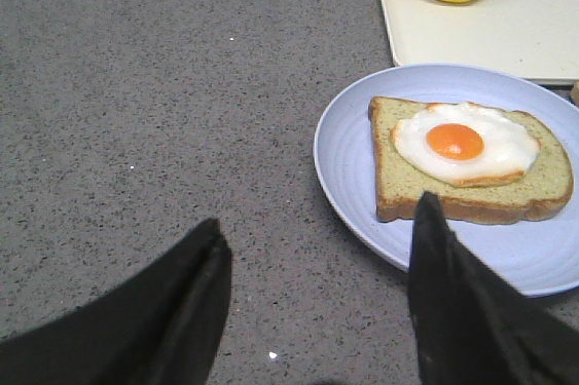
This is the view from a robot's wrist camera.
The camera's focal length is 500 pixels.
(1) Dragging the egg at (465, 145) to the left in the image: away from the centre or toward the centre?
Solution: toward the centre
(2) To move the white tray at (551, 23) away from the middle of the image, do I slide it right or left?
Solution: right
